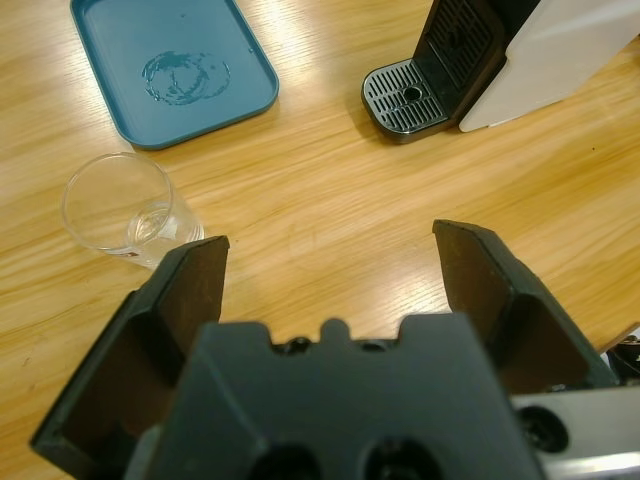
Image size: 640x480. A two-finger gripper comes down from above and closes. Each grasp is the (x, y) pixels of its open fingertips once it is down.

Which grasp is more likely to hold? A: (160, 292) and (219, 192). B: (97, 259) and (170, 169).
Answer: B

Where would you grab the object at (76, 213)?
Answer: [[84, 258], [157, 160]]

